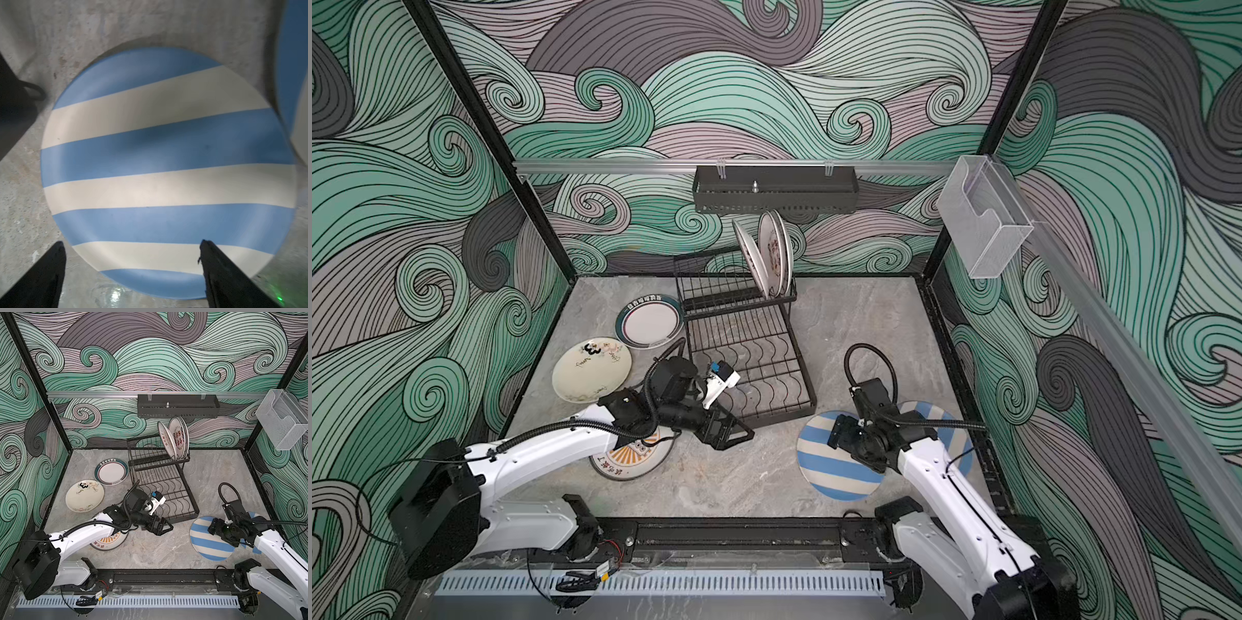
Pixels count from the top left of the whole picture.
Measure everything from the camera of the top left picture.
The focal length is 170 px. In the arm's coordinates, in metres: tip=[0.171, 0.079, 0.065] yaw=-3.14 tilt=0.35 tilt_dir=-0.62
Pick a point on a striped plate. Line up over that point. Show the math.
Striped plate: at (169, 160)
Where the gripper would land: (151, 194)
Offset right in the image ≈ 0.014 m
Offset up in the image ≈ 0.031 m
Image right, in the arm's axes = (cos(yaw), sin(yaw)) = (cos(-3.14), sin(-3.14)) = (-1.000, -0.002)
Image up, in the arm's axes = (-sin(yaw), cos(yaw)) = (0.002, -1.000)
Move = offset right × image right + offset up × image up = 0.014 × (-1.000, -0.002) + 0.031 × (0.002, -1.000) = (-0.014, -0.031) m
Goal = tip + move = (0.171, 0.079) + (-0.014, -0.031) = (0.157, 0.048) m
Distance to move = √((-0.014)² + (-0.031)²) = 0.034 m
Lined up already (within 0.02 m)? 0.034 ≥ 0.02, so no
